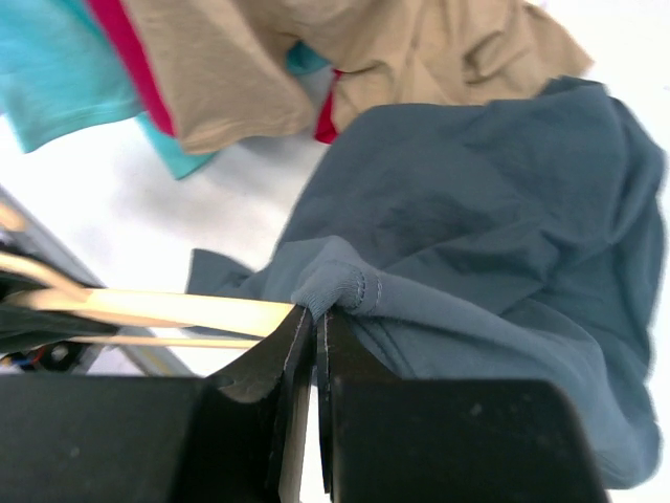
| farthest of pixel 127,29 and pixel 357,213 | Pixel 357,213 |
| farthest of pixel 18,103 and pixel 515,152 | Pixel 515,152 |
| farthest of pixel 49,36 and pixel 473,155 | Pixel 473,155 |
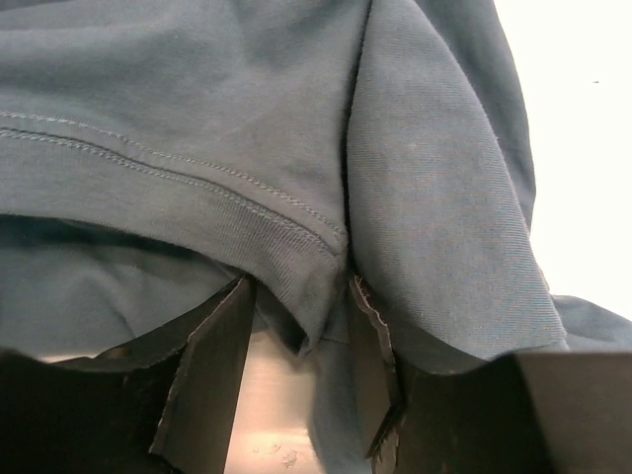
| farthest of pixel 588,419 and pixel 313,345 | Pixel 313,345 |
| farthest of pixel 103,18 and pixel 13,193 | Pixel 103,18 |
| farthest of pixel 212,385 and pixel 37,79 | Pixel 37,79 |
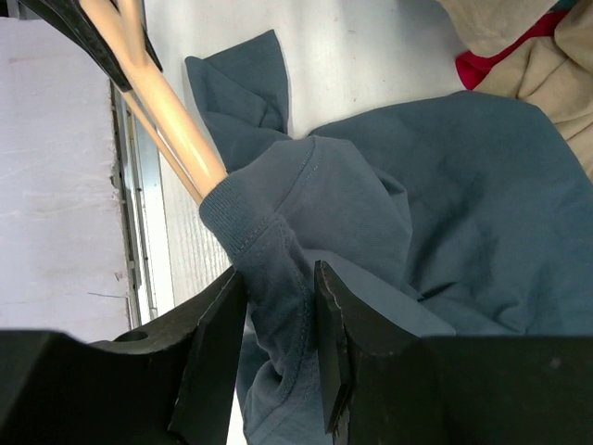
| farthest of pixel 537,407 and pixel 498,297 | Pixel 498,297 |
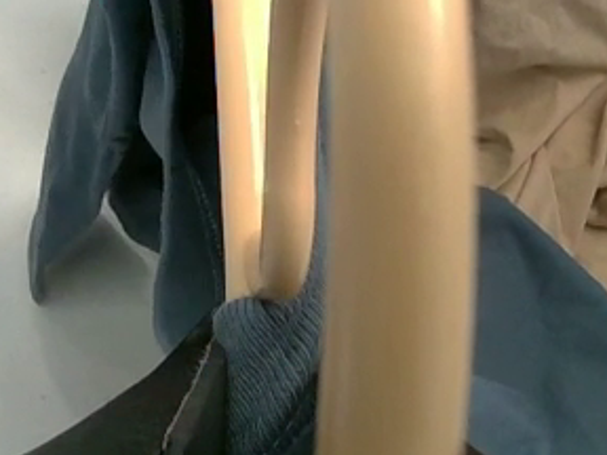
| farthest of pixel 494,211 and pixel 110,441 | Pixel 494,211 |
